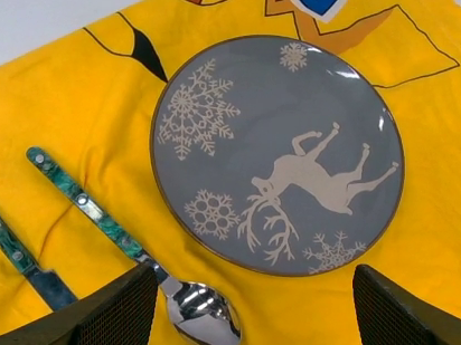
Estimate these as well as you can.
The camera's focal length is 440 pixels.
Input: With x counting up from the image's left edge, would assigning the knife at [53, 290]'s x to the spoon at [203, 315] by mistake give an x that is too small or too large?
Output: Too small
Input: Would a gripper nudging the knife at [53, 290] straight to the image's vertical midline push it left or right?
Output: Right
